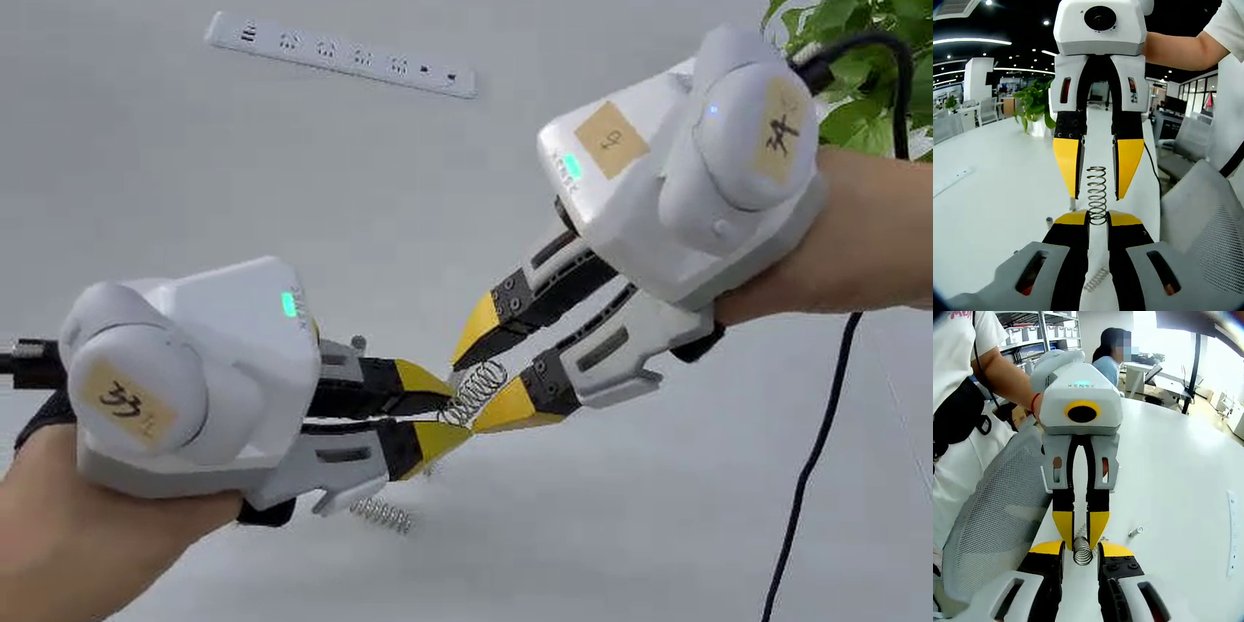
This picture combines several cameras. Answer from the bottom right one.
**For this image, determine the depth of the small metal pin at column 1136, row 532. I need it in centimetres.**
22 cm

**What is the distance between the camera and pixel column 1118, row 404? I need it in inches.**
4 in

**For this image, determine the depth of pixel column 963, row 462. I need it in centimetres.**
13 cm

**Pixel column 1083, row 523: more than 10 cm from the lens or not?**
yes

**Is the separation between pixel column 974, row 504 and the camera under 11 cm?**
no

